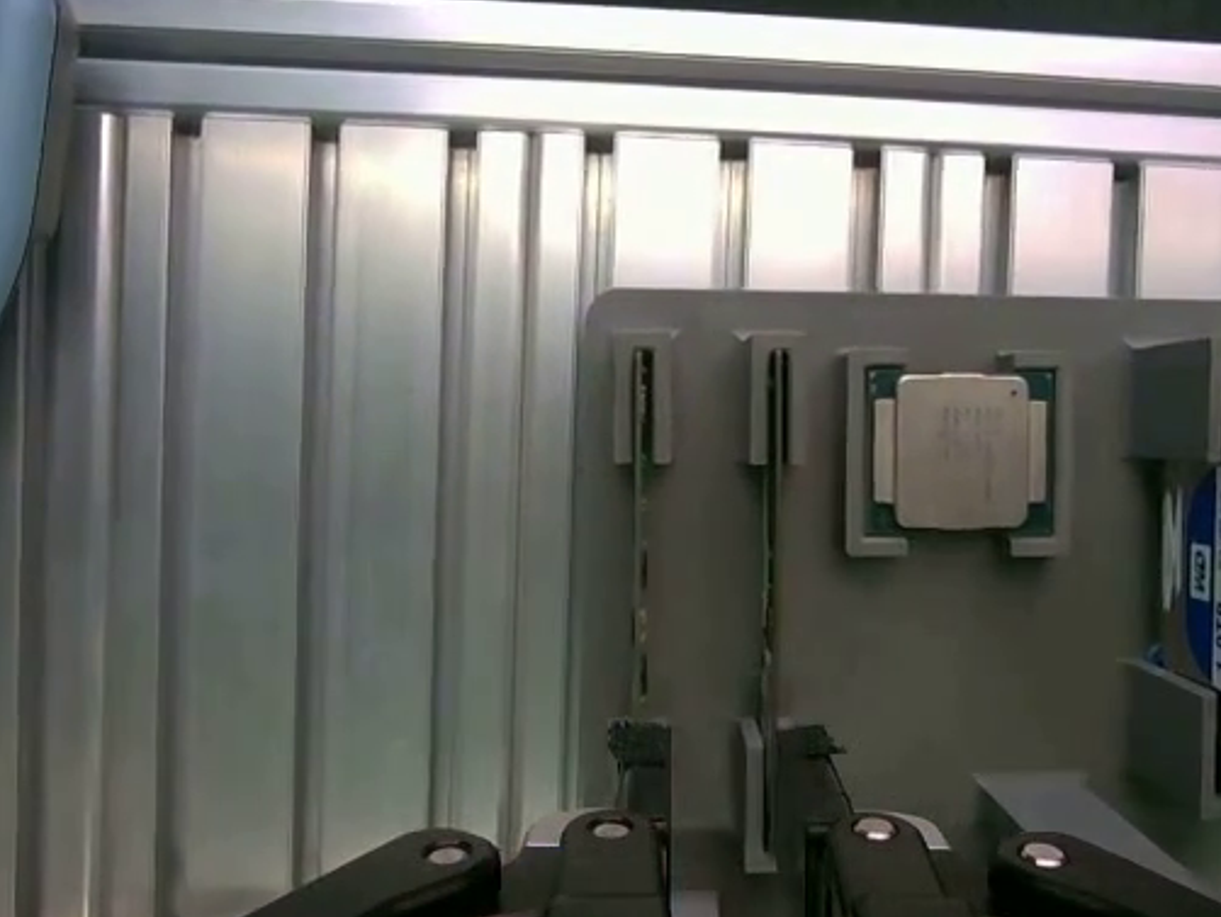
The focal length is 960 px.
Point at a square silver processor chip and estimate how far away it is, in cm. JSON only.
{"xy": [964, 473], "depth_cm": 26.6}
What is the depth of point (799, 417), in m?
0.25
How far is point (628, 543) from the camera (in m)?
0.28
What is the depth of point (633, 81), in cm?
29.1
